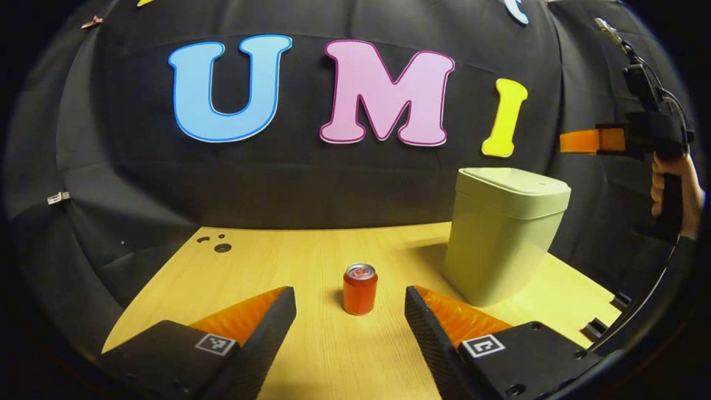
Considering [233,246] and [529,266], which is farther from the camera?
[233,246]

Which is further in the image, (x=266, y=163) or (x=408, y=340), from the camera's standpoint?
(x=266, y=163)

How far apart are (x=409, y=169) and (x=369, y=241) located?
267 millimetres

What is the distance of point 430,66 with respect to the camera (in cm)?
51.0

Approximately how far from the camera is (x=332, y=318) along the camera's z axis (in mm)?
388

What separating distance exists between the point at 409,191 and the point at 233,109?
0.55m

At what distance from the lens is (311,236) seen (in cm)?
69.6

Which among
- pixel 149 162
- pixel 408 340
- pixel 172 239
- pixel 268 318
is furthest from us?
pixel 172 239

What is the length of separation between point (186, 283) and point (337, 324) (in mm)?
359

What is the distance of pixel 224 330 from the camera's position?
0.09 meters

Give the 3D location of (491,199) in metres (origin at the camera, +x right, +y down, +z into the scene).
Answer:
(0.224, 0.001, 0.343)

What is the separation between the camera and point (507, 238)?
321 mm

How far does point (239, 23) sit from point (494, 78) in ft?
2.42

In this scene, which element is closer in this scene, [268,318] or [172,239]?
[268,318]

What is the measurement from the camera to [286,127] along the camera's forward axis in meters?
0.55

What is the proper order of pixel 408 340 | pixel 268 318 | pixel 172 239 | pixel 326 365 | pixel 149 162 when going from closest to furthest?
1. pixel 268 318
2. pixel 326 365
3. pixel 408 340
4. pixel 149 162
5. pixel 172 239

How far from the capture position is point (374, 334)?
13.82 inches

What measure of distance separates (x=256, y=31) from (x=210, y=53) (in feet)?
0.44

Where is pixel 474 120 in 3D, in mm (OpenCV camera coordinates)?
(356, -263, 595)

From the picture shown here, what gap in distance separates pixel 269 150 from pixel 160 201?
1.405 feet

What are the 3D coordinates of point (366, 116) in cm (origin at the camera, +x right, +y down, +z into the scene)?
(2.8, -24.3, 56.7)

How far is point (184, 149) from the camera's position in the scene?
517 mm

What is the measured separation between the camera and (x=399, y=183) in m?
0.67
